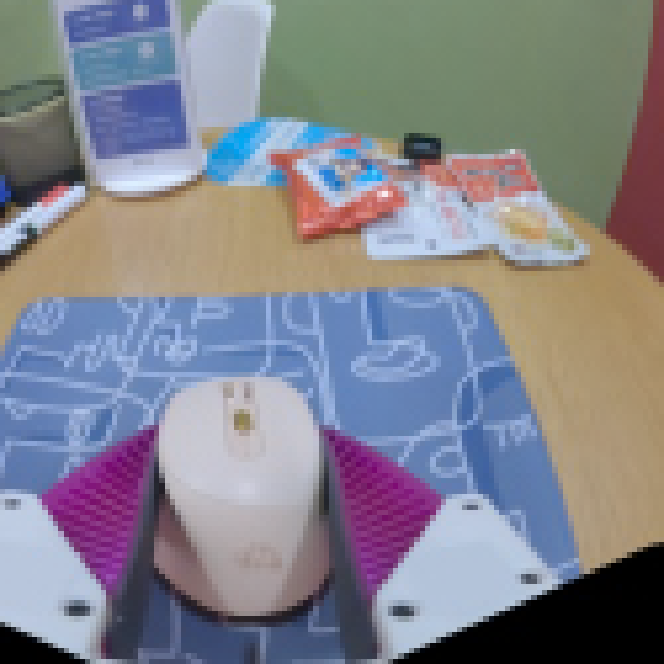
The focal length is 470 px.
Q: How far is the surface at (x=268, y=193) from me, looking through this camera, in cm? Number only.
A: 37.3
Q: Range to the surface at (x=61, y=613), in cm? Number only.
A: 6.0
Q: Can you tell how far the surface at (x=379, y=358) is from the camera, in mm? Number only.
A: 257
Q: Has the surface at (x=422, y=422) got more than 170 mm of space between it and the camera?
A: yes
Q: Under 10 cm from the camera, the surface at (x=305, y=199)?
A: no
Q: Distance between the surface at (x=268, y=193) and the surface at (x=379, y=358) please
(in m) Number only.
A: 0.191
